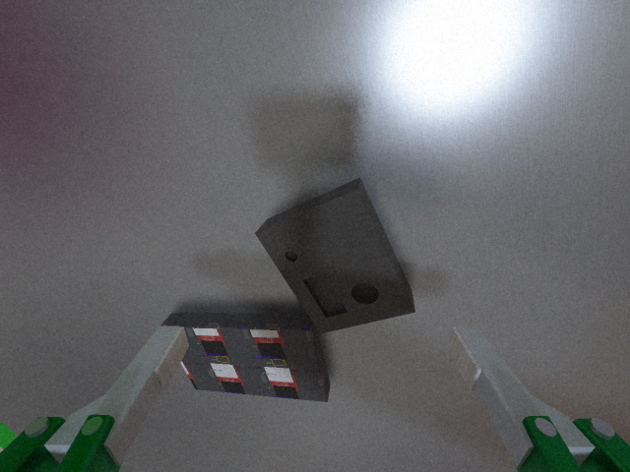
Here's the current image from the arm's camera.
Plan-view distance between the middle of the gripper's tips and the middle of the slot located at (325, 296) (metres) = 0.031 metres
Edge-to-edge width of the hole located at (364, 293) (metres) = 0.017 metres
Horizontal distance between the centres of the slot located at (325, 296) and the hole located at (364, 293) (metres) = 0.026 metres
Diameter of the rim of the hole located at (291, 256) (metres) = 0.008 metres
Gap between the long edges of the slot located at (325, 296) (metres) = 0.017 metres
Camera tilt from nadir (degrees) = 30 degrees
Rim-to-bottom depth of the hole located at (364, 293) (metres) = 0.007 metres
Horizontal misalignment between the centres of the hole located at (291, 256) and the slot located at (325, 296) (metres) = 0.036 metres
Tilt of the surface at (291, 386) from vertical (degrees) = 90 degrees
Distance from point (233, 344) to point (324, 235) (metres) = 0.138 metres
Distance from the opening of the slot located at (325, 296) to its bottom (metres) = 0.005 metres
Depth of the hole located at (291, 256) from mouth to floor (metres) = 0.004 metres
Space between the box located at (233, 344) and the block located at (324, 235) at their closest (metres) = 0.009 metres
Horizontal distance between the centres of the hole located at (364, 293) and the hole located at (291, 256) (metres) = 0.052 metres
